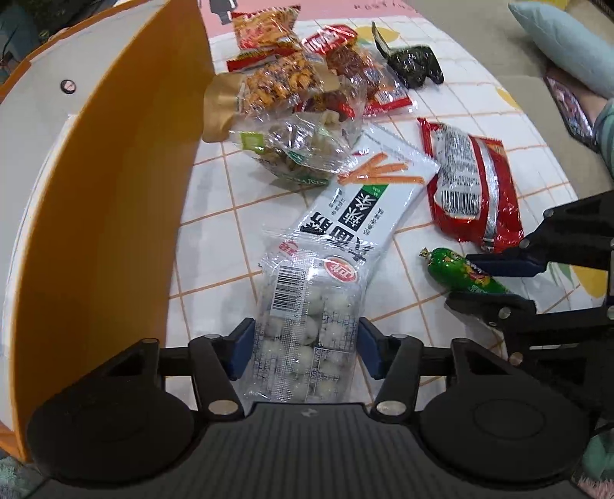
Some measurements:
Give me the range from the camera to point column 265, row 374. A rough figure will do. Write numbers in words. fourteen centimetres
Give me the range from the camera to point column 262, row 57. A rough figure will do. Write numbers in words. twenty-two centimetres
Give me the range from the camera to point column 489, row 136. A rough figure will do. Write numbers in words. twenty-two centimetres
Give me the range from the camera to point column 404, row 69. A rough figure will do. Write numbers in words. twenty-two centimetres
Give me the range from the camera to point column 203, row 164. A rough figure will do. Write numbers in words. twenty centimetres
